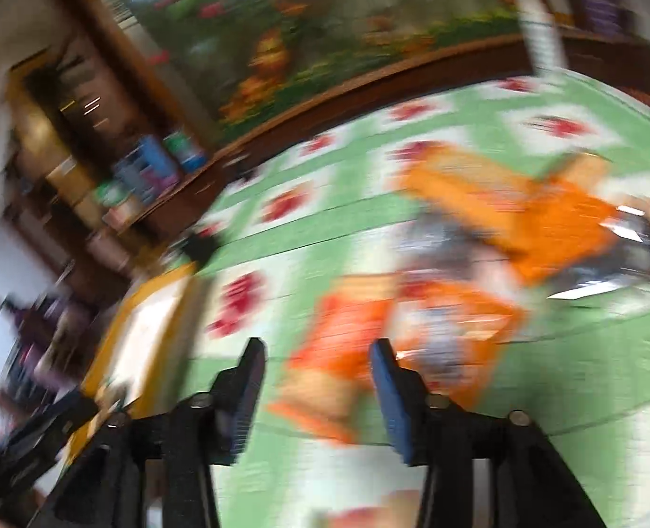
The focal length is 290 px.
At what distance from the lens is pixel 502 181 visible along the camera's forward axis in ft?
0.556

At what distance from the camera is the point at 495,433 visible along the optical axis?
63mm

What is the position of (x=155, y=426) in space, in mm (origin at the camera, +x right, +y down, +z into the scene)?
(-46, 44, 60)

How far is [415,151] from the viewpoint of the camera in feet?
1.159

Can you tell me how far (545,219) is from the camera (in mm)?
153

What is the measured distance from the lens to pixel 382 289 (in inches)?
7.74

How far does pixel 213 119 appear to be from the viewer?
4.323ft

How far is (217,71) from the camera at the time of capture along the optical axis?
110.7 centimetres

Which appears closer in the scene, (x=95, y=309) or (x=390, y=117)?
(x=390, y=117)

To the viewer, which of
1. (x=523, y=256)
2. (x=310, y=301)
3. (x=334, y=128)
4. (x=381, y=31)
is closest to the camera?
(x=523, y=256)

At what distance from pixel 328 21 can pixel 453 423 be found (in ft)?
4.409

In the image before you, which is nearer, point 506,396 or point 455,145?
point 506,396

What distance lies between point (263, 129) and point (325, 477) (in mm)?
1361

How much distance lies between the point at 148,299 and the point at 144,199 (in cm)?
151.0

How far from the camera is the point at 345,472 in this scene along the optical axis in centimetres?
13.9

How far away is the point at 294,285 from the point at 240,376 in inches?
7.83

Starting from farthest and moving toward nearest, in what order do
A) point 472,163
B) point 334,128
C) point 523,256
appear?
1. point 334,128
2. point 472,163
3. point 523,256

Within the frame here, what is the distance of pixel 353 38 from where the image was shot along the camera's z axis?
945mm

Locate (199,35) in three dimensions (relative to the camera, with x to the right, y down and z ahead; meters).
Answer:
(-0.579, -1.085, 0.956)

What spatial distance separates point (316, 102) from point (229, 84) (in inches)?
18.34

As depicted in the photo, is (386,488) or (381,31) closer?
(386,488)

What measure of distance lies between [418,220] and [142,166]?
183.9 centimetres

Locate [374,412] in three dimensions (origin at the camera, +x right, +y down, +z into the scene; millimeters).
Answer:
(31, 91, 160)
